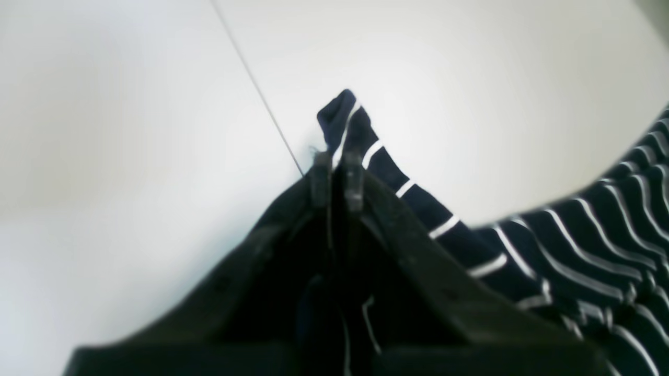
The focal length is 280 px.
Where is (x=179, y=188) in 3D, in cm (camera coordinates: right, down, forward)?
(-11.6, -0.2, 20.5)

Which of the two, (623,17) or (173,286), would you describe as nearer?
(173,286)

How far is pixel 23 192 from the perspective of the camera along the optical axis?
0.201 meters

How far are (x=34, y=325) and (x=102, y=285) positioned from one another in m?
0.047

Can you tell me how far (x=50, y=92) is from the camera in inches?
8.76

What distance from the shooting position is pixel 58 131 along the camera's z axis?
0.214m

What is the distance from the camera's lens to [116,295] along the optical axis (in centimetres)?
18.6

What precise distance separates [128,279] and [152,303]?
0.078 feet

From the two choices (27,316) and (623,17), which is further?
(623,17)

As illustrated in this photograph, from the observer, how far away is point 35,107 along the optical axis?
219mm

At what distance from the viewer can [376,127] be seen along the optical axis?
22.4 cm

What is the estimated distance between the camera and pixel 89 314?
18.2cm

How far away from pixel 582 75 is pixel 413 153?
171 mm

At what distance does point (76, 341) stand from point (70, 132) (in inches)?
5.90

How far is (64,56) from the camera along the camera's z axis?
0.232m

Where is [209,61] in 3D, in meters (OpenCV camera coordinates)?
(-0.107, -0.107, 0.233)

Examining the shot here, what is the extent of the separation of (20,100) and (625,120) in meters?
0.494

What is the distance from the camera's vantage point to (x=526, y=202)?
211 millimetres

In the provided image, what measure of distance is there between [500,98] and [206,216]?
24.9 centimetres

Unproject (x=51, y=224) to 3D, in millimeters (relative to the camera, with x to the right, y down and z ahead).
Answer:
(-203, 24, 196)
